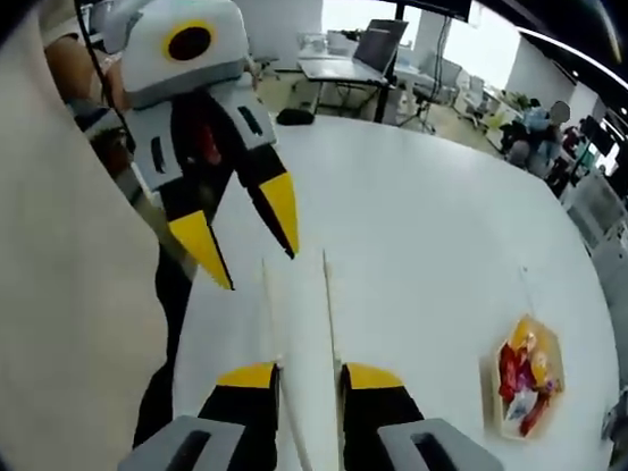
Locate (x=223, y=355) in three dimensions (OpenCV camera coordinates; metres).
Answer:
(-0.102, 0.133, 0.230)

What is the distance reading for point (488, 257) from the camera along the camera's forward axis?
1.176ft

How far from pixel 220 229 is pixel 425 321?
1.040 ft

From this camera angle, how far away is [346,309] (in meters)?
0.281

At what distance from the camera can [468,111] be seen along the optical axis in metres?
3.181

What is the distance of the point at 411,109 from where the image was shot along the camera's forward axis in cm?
189.9

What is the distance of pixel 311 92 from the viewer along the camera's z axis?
2.918 meters

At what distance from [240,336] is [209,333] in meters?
0.038

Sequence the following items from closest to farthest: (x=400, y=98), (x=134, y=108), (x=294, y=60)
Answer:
(x=134, y=108) < (x=400, y=98) < (x=294, y=60)

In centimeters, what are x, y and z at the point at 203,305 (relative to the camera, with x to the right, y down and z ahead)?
(-13.6, 8.5, 26.5)

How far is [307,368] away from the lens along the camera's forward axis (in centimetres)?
23.3

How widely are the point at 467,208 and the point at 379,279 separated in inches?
11.63

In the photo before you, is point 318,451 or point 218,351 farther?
point 218,351

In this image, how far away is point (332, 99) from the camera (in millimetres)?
2715

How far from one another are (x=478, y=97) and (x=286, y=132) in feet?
13.817

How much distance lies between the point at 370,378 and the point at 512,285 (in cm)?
41.9

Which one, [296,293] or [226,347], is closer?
[226,347]

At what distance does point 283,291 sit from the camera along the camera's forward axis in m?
0.290

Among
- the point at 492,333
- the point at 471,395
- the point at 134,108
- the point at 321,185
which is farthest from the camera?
the point at 321,185

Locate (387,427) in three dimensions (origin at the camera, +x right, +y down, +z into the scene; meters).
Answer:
(0.022, 0.055, 0.051)

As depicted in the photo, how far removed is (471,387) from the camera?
21.6 cm

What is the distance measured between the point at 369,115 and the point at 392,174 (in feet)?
7.311

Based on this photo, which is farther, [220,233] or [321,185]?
[321,185]
